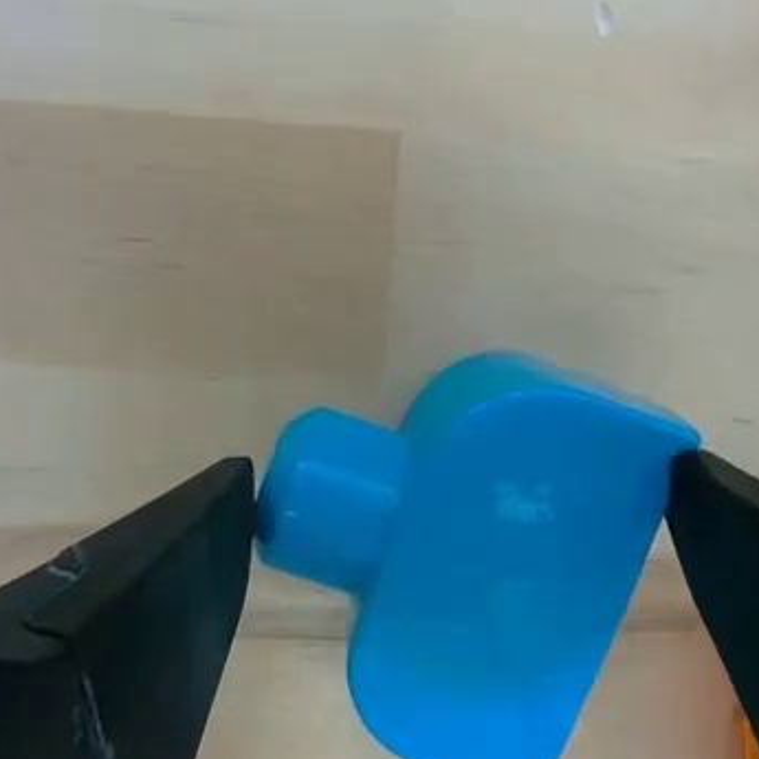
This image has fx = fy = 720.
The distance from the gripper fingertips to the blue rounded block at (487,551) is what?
0.9 centimetres

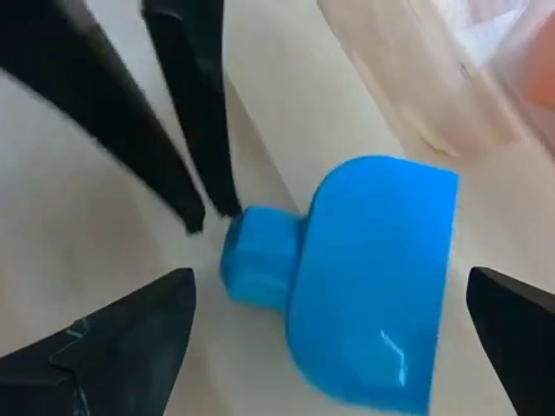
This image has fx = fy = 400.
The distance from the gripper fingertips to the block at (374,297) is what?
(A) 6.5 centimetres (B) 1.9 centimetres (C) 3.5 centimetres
B

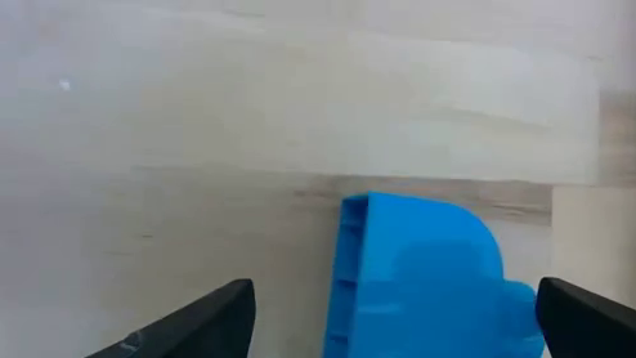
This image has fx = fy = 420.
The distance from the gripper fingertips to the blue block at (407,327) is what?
1.1 centimetres

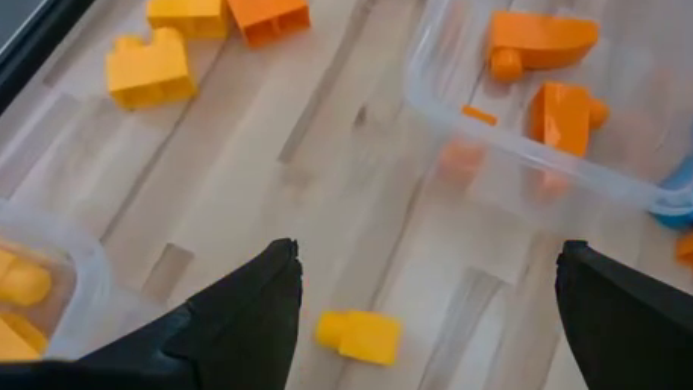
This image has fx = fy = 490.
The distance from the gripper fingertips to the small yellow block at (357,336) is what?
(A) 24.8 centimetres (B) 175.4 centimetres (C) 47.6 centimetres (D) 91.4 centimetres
A

